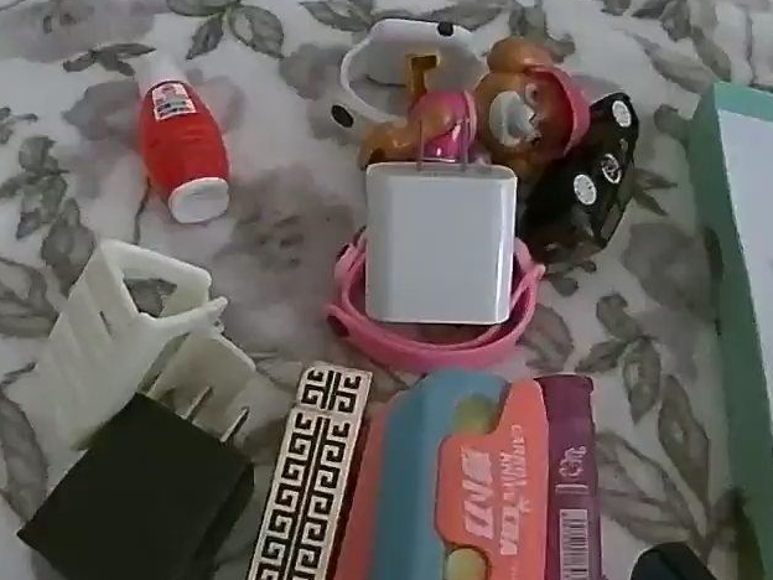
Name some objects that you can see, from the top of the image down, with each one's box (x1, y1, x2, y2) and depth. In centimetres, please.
1. brown toy bear: [360, 37, 587, 181], 22.3 cm
2. small red bottle: [138, 51, 229, 224], 24.1 cm
3. white charger: [364, 162, 517, 326], 20.2 cm
4. white plastic holder: [35, 239, 227, 449], 18.3 cm

